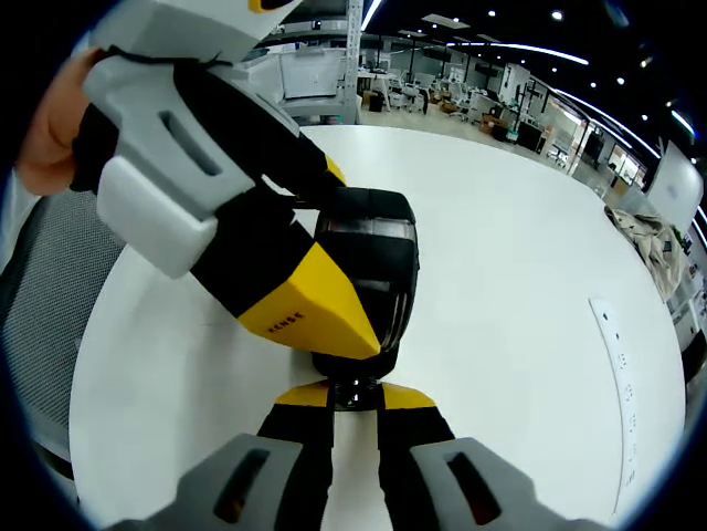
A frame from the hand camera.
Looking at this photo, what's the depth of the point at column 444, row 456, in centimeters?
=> 4.9 centimeters
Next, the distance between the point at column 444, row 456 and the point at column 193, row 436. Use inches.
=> 5.6 inches
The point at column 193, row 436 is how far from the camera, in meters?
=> 0.091 meters
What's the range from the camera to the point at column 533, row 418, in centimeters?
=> 10.5 centimeters
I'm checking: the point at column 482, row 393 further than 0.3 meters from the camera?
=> nope
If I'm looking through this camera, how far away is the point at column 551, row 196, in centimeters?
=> 32.5 centimeters
